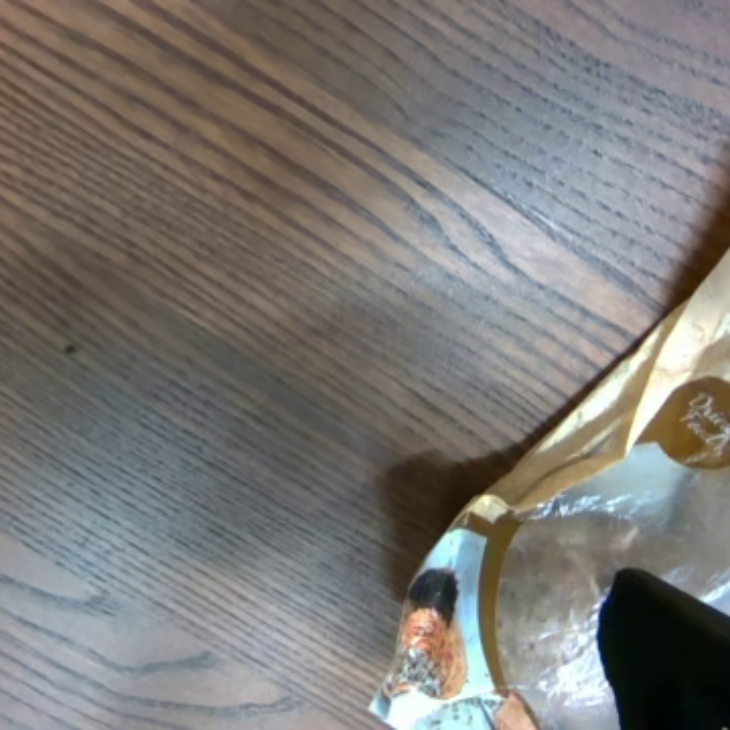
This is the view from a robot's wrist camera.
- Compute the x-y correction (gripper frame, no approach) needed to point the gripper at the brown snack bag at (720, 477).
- 10.9 cm right and 2.3 cm down
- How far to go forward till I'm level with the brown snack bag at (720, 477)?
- 6.1 cm
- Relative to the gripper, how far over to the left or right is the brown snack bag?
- 10.9 cm right
